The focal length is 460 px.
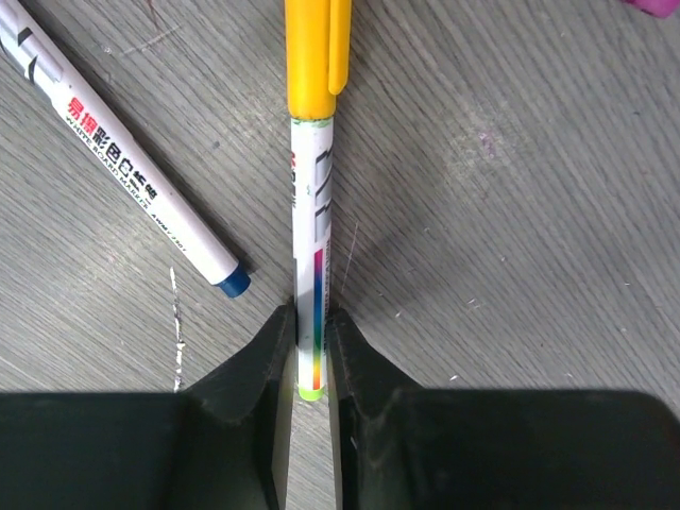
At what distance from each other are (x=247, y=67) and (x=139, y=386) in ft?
0.44

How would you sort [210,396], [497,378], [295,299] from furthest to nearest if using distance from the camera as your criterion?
1. [497,378]
2. [295,299]
3. [210,396]

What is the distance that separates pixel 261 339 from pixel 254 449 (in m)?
0.05

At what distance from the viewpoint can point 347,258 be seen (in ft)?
0.45

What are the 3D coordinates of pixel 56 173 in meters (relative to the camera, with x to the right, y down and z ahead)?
(-0.082, -0.023, 0.128)

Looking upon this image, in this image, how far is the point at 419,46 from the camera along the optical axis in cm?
10.2

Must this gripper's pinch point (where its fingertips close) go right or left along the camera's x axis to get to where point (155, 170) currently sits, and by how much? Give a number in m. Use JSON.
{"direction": "left", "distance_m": 0.038}

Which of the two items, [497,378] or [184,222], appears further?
[497,378]

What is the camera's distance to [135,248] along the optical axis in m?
0.14

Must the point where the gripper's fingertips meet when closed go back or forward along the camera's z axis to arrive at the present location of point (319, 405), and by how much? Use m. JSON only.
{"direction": "forward", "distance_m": 0.027}

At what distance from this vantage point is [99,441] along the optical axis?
3.1 cm

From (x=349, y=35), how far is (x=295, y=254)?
0.185 feet

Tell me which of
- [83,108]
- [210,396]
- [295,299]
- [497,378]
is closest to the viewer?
[210,396]

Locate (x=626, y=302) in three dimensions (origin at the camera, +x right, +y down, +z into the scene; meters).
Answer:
(0.083, 0.014, 0.136)

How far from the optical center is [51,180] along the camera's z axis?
0.13 meters

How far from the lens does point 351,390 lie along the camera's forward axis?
0.08 metres

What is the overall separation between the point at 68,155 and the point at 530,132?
0.12 meters

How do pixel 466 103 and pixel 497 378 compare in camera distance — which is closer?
pixel 466 103

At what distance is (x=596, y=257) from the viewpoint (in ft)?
0.42

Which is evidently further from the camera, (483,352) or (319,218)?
(483,352)

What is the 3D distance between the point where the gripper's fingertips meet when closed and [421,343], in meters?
0.04

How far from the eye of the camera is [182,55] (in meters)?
0.11

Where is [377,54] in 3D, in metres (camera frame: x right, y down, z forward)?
(0.008, -0.045, 0.104)

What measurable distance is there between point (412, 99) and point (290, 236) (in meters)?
0.05

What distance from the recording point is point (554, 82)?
104 millimetres

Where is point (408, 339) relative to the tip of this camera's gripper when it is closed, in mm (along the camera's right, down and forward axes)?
(32, 8, 3)

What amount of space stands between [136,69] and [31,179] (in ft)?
0.17
